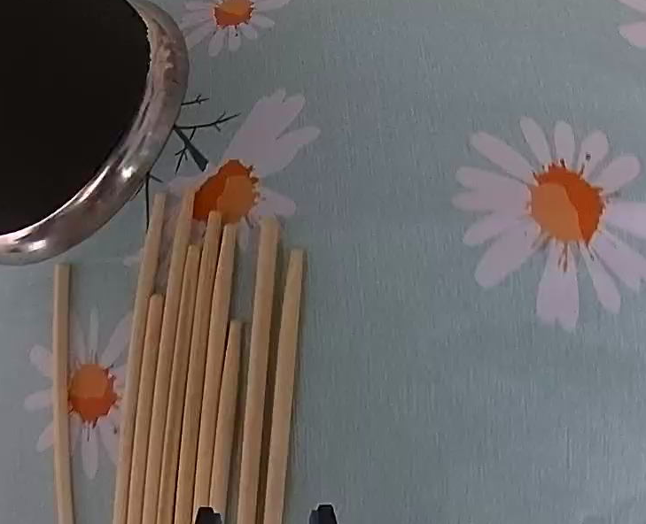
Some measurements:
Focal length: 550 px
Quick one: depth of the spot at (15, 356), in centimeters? 20.5 cm
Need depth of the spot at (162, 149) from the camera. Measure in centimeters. 20.9 cm
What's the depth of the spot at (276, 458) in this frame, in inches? 6.7 in
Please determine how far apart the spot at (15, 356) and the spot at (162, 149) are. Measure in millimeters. 108 mm
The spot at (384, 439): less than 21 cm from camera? yes
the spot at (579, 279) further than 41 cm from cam no
